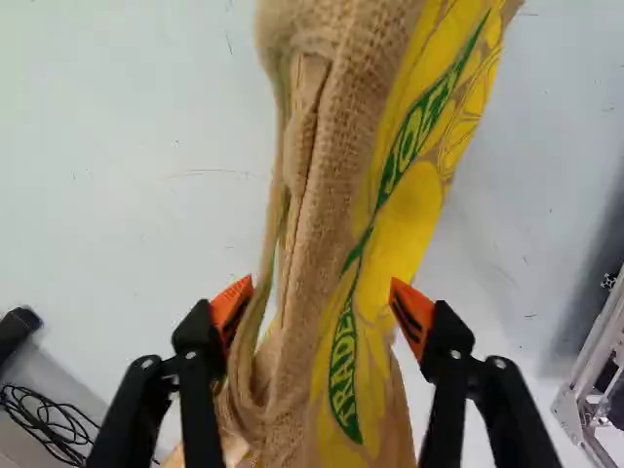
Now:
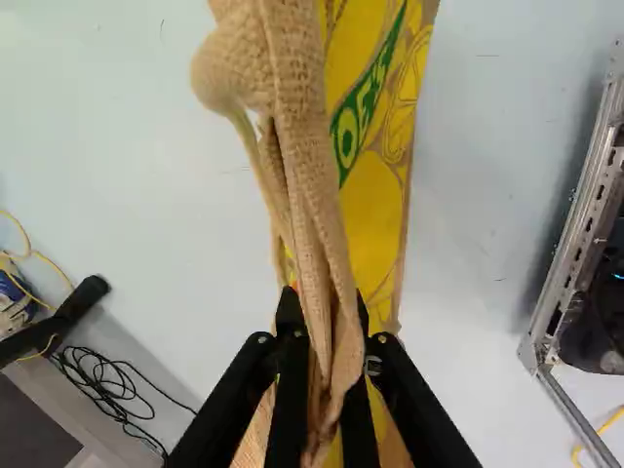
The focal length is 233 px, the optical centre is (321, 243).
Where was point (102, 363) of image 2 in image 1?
[46, 405]
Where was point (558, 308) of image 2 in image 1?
[612, 359]
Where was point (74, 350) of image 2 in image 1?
[13, 390]
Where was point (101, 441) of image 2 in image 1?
out of view
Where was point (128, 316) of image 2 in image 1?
[64, 355]
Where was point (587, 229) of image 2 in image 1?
out of view
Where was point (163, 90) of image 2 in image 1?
[78, 65]
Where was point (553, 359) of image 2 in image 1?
[600, 421]
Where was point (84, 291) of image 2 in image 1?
[11, 324]
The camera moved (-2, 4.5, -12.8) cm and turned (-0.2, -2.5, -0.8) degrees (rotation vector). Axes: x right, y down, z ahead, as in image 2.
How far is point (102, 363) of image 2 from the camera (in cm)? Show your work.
Match in image 1: (46, 405)
Lens distortion: too large to triangulate
Depth: about 83.9 cm
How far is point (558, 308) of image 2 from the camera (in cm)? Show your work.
Match in image 1: (612, 359)
Lens distortion: too large to triangulate
Depth: about 40.4 cm
